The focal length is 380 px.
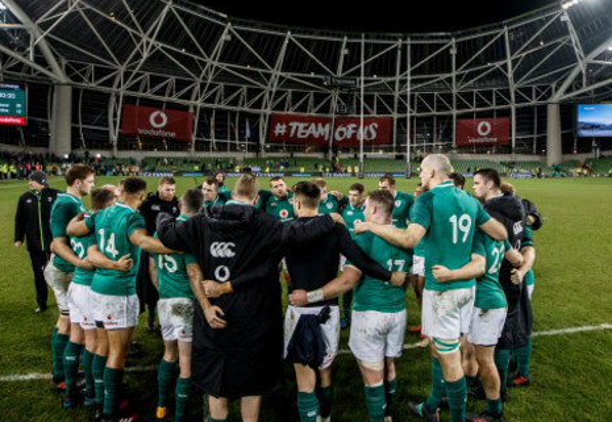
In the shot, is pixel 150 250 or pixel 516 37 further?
pixel 516 37

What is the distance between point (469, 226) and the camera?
9.74ft

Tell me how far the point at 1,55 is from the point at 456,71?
5053cm

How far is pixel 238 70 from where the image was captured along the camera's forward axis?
48977 mm

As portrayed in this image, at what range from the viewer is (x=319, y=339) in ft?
9.66

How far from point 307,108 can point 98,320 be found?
55.3 meters

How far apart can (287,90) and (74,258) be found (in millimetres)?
51304

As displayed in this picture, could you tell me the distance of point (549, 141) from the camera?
46725 mm

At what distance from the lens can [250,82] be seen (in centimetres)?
4926

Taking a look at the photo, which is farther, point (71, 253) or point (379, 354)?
point (71, 253)

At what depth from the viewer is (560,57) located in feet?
136

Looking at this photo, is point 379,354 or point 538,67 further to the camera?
point 538,67

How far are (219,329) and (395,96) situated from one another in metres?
54.2

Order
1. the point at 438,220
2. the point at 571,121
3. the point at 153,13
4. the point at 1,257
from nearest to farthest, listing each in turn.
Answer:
1. the point at 438,220
2. the point at 1,257
3. the point at 153,13
4. the point at 571,121

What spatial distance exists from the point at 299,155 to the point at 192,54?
20449 mm

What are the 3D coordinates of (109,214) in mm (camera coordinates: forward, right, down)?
(3610, -1750, 17)

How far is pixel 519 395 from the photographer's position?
375cm

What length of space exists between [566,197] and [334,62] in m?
37.8

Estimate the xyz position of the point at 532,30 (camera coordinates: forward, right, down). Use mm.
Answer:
(40975, 26852, -21377)

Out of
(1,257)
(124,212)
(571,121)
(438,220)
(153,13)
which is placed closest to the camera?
(438,220)

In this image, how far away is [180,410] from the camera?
11.5ft

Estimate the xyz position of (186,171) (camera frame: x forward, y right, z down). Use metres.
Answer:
(46.37, -14.02, -4.92)

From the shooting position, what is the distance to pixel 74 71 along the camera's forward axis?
4140cm
